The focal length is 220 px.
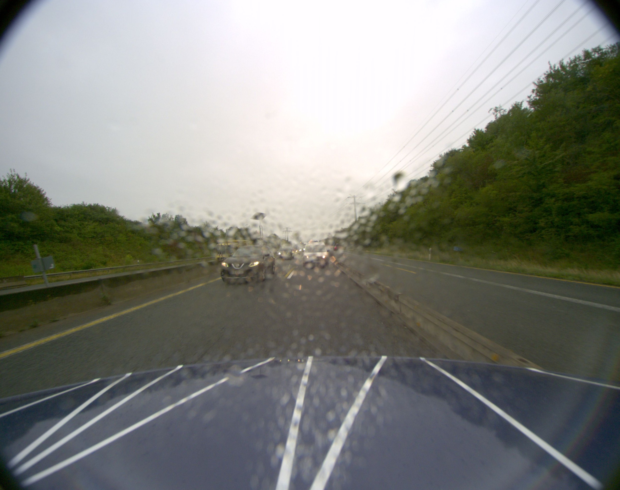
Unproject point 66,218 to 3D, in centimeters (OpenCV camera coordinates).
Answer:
(-3678, -441, 3278)

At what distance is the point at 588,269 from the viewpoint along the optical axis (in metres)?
9.00

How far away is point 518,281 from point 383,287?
17.4 ft

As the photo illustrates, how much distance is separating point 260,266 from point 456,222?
20.1 metres

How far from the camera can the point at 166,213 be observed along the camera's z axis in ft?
174

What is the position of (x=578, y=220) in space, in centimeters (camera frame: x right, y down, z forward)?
(1327, -133, 1083)

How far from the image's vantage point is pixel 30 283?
1838 cm

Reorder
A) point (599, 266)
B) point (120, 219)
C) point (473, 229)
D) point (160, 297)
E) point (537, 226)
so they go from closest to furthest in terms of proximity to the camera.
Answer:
point (160, 297)
point (599, 266)
point (537, 226)
point (473, 229)
point (120, 219)

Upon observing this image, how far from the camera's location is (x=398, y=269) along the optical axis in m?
13.3

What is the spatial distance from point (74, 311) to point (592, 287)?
15487 mm

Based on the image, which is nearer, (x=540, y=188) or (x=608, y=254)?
(x=608, y=254)

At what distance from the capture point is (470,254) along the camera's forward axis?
1659 cm

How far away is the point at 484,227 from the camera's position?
51.9 ft

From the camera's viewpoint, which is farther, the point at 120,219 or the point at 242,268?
the point at 120,219

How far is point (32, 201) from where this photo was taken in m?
25.5

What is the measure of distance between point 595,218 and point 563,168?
989 centimetres

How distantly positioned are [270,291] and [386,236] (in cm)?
2925

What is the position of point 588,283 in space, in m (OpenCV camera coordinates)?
(9.58, 1.23, 7.51)

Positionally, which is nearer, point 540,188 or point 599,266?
point 599,266

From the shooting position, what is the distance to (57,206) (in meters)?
32.8

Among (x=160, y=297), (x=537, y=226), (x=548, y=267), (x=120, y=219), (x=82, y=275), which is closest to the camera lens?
(x=160, y=297)

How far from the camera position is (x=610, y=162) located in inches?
413

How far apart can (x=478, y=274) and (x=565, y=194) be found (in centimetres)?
623
